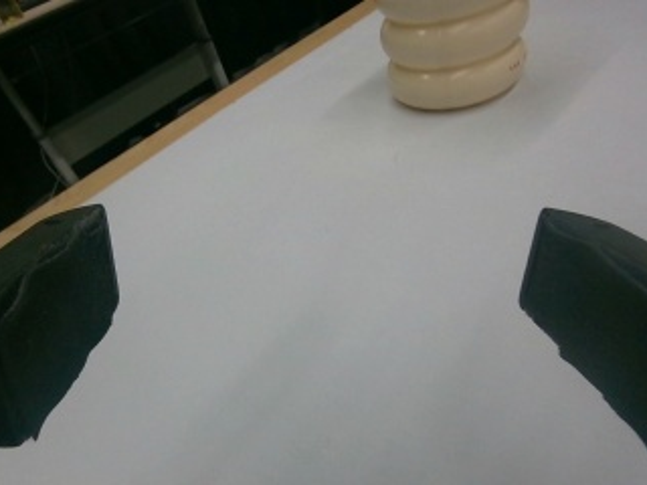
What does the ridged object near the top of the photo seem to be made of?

It looks like a smooth, glossy material such as glazed ceramic or plastic.

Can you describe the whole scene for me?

A white tabletop with a light wood-coloured edge fills most of the view, and two dark gripper fingers reach in from the left and right. A cream-coloured object with rounded, stacked rings stands near the top, partly cut off by the frame. Beyond the table edge is a dark area with some metal framework.

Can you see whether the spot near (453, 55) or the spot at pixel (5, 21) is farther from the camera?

the spot at pixel (5, 21)

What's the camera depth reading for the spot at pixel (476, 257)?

231 mm

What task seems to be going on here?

The open gripper may be about to pick up the object on the table or may have just let it go, but the photo doesn't show which.

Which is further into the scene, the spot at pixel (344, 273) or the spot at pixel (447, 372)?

the spot at pixel (344, 273)

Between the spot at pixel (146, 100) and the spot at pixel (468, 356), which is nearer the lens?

the spot at pixel (468, 356)

